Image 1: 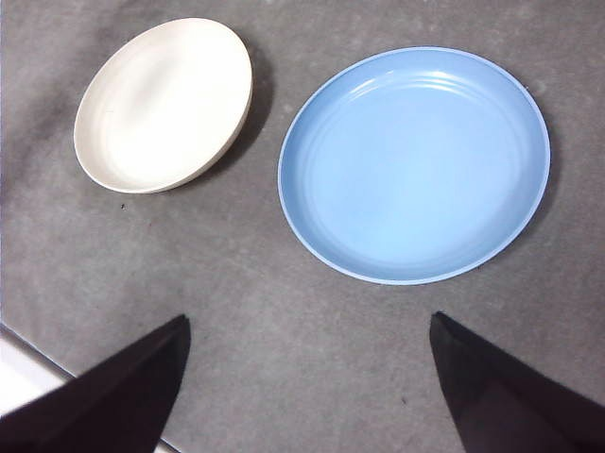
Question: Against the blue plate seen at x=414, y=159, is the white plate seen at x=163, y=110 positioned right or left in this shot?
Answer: left

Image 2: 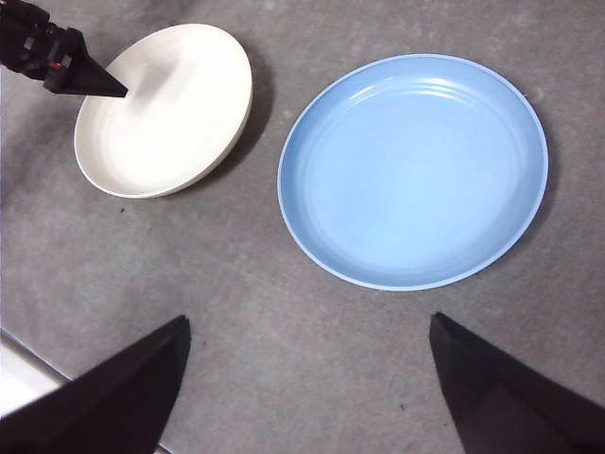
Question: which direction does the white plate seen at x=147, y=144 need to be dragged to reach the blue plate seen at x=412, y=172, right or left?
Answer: right

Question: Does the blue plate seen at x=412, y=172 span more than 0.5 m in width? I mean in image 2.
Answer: no

